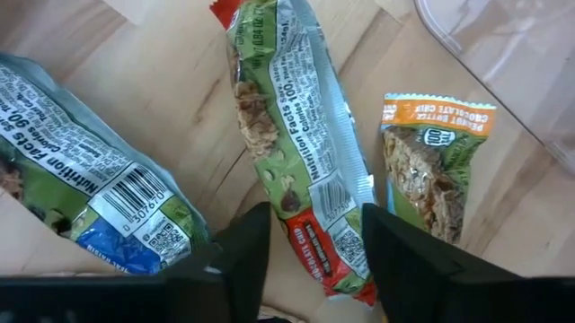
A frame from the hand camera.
- How far should the end effector advance along its axis to be level with the orange-topped bar at (431, 166)?
- 0.9 centimeters.
- Which way to the orange-topped bar at (431, 166) from the tool tip, left or right?
- Right.
- Does the robot need to move its hand up or down, as its camera sees things, to point at the orange-topped bar at (431, 166)?
- Up.
- how far from the green-and-red granola bar at (301, 153) are the gripper tips right now
- 2.5 centimeters.
